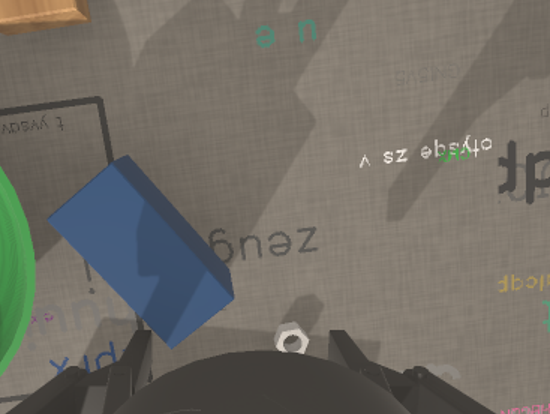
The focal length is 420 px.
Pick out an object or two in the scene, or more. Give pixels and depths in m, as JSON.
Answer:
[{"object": "nut", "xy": [286, 332], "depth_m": 0.185}, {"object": "block", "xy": [146, 251], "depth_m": 0.142}]

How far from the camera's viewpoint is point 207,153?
0.169m

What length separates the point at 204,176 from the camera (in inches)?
6.72

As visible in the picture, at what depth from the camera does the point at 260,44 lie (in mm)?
164

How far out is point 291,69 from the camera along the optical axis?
16.8 cm

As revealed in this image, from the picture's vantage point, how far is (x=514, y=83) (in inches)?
7.30

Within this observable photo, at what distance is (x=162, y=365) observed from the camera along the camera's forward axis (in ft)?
0.608

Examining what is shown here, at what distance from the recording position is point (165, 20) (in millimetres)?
155

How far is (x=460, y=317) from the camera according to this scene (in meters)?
0.205
